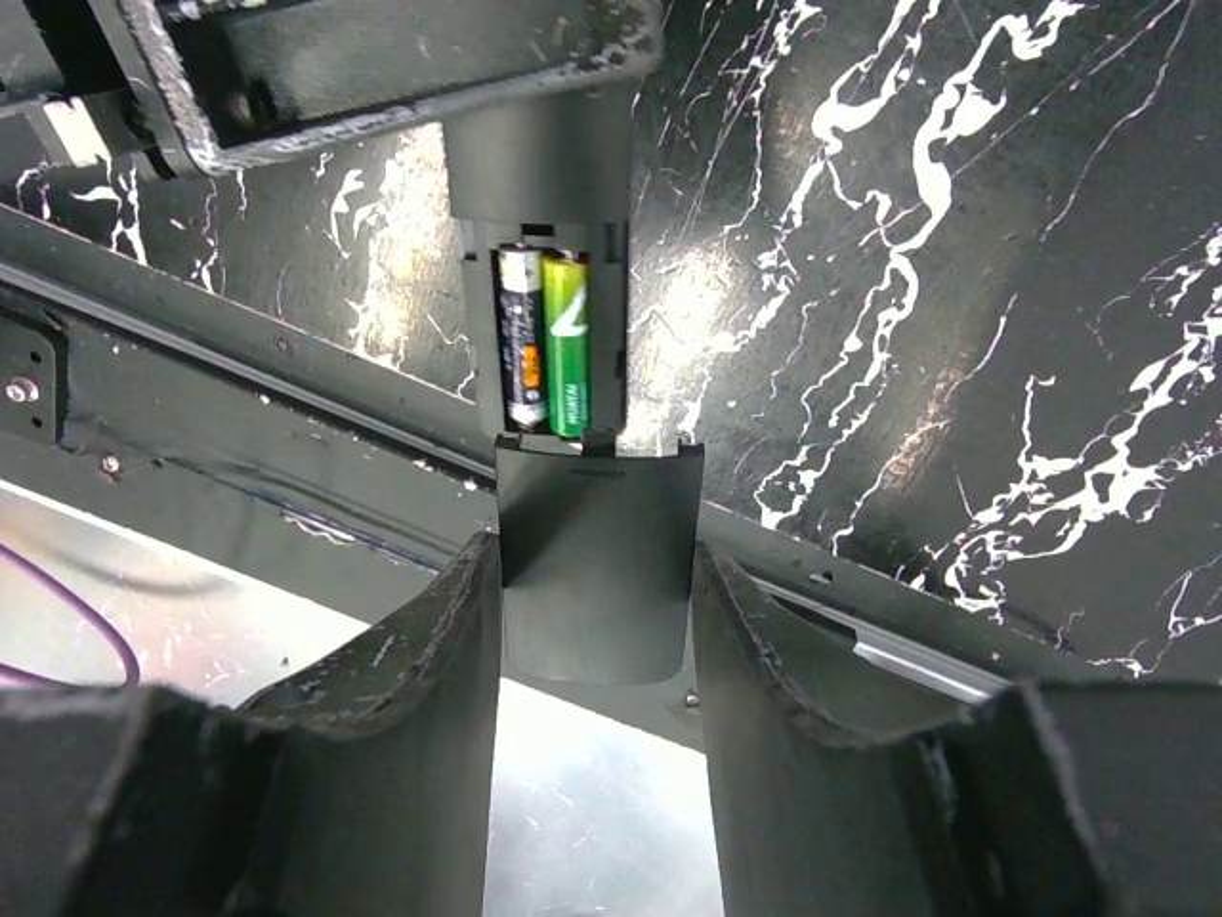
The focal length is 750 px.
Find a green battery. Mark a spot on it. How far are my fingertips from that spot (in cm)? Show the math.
Where the fingertips would meet: at (609, 564), depth ≈ 14.9 cm
Green battery: at (566, 314), depth ≈ 16.5 cm
Ahead = object depth - fingertip depth = 16.5 - 14.9 = 1.6 cm
Right of the fingertips ≈ -1.0 cm
Down from the fingertips ≈ -5.3 cm
Distance = √(ahead² + right² + down²) = √(1.6² + (-1.0)² + (-5.3)²) = 5.6 cm
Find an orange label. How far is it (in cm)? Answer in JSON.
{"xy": [531, 377], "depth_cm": 17.5}
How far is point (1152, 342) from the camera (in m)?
0.312
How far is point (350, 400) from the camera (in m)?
0.382
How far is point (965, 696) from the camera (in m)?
0.408
